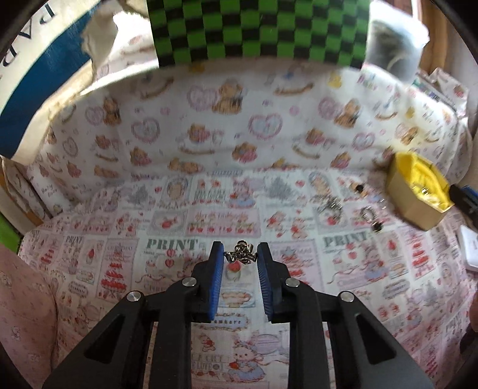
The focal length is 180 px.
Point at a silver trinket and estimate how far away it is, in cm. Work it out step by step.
Location: (240, 255)
Edges: (232, 263), (253, 246)
Size in the image = sqrt((253 - 232)^2 + (263 - 246)^2) = 27 px
Physical size: about 2.1 cm
Distance = focal length * physical size / size in the image = 180 * 2.1 / 27 = 14.0 cm
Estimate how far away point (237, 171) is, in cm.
22.5
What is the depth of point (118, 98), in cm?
14.0
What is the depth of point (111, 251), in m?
0.163
